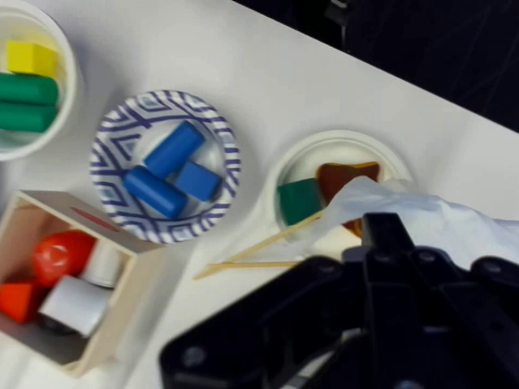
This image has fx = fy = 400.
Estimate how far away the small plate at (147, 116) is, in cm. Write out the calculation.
Physical size ≈ 15.1 cm
Edges: (142, 93), (189, 239)
Size in pixels = sqrt((189 - 142)^2 + (239 - 93)^2) = 153 px
Distance = focal length * physical size / size in pixels = 400 * 15.1 / 153 = 39.5 cm
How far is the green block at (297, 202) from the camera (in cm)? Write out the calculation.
Physical size ≈ 4.0 cm
Edges: (280, 206), (320, 197)
Size in pixels = sqrt((320 - 280)^2 + (206 - 197)^2) = 41 px
Distance = focal length * physical size / size in pixels = 400 * 4.0 / 41 = 39.0 cm
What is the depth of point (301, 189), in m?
0.386
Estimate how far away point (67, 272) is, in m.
0.389
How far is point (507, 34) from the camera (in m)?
1.202
